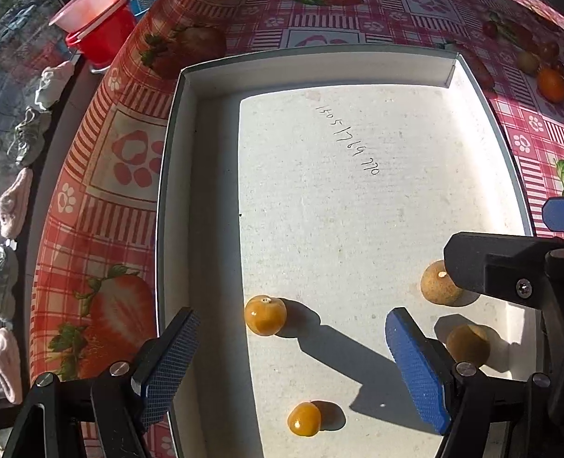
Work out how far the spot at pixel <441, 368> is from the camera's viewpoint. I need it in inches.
Estimated at 2.6 in.

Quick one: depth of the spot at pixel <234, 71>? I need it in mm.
Maybe 179 mm.

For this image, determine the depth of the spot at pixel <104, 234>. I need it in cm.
Around 16.4 cm.

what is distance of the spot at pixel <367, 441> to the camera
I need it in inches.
The spot at pixel <367, 441> sits about 5.1 in away.

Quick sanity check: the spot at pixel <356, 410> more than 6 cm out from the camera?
yes

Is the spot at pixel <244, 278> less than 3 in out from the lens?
no

